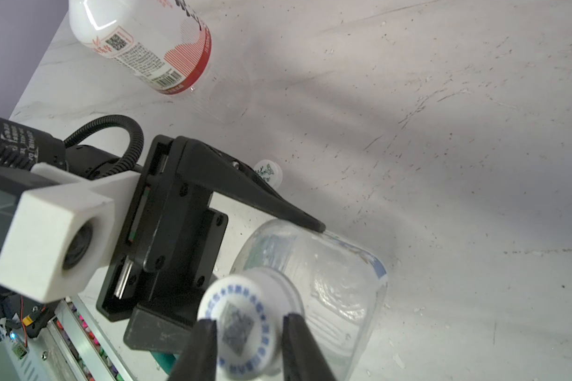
tool tip to the white-wrapped bottle located at 131,18, in tool frame
In centimeters, please. Use signs: + is right and up and forward.
[-7.8, 7.0, 16.2]

Up-down offset from the TCP line to the white bottle cap located at 249,300, per the wrist camera? In centimeters, please. Positive means up.
0.6

